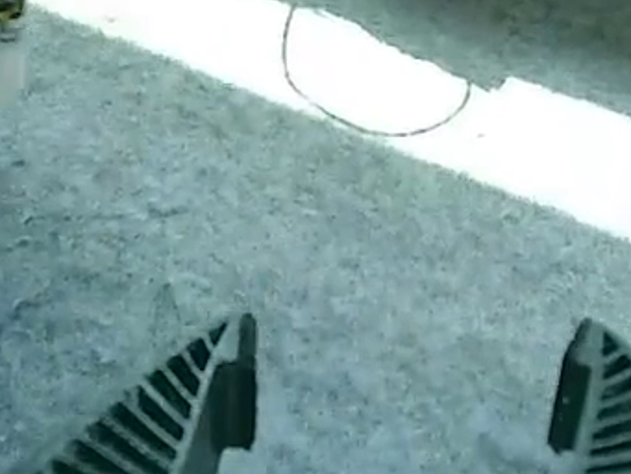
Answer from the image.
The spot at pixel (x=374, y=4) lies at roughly 16.9 in from the camera.
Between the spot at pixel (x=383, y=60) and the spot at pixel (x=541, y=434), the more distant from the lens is the spot at pixel (x=383, y=60).
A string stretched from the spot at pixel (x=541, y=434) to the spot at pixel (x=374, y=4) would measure 9.2 in.
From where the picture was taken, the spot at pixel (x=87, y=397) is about 11.2 in away.
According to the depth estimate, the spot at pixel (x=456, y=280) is 13.3 in from the camera.
